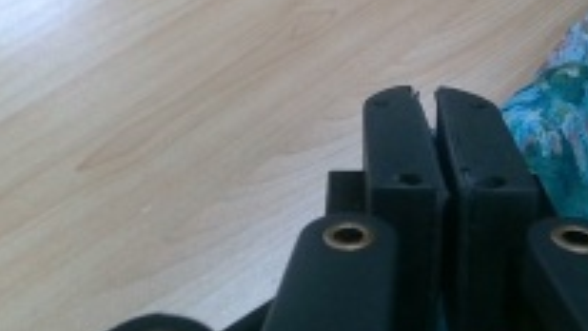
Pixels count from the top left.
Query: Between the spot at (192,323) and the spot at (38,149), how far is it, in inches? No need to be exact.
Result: 10 inches
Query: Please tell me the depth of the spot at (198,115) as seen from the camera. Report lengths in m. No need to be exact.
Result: 0.31 metres
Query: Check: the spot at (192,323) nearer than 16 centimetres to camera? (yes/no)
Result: Yes
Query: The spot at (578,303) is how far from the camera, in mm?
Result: 60 millimetres
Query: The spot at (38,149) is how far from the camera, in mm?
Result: 297 millimetres
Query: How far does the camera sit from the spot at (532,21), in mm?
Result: 340 millimetres
